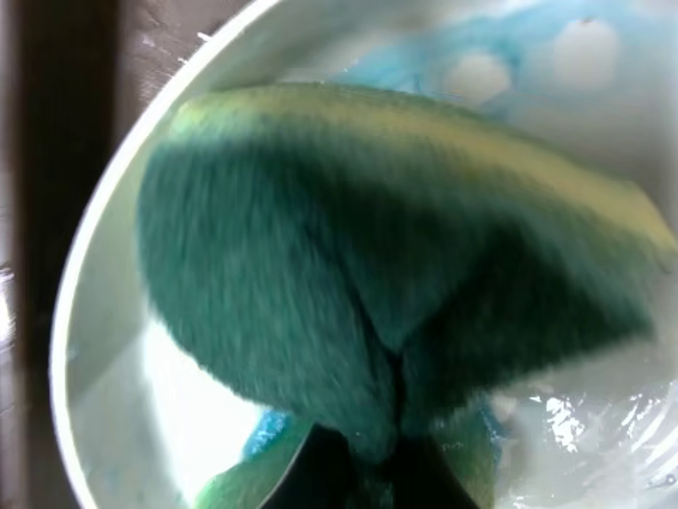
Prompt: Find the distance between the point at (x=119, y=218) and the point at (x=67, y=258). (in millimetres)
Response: 15mm

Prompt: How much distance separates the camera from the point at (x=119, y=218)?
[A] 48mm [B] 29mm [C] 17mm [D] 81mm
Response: D

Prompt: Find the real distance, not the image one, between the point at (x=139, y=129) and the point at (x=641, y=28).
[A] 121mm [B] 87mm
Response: B

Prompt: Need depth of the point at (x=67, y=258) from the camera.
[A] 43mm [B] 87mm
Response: B

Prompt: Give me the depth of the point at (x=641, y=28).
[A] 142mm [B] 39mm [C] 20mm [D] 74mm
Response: D

